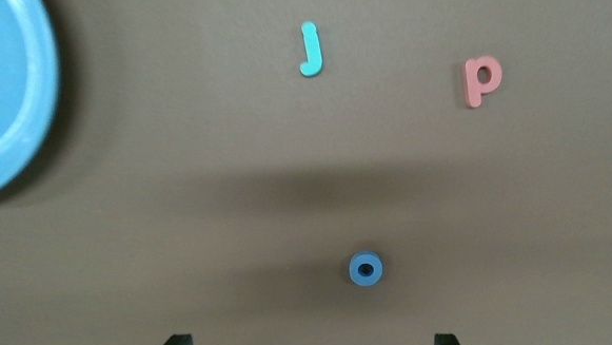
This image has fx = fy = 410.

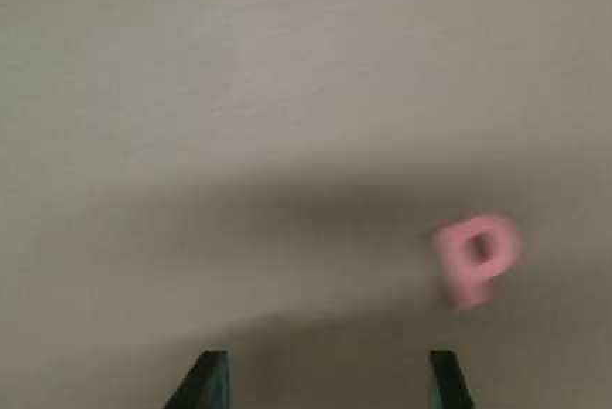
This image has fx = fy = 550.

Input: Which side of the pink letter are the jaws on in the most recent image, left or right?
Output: Left.
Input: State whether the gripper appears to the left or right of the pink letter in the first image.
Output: Left.
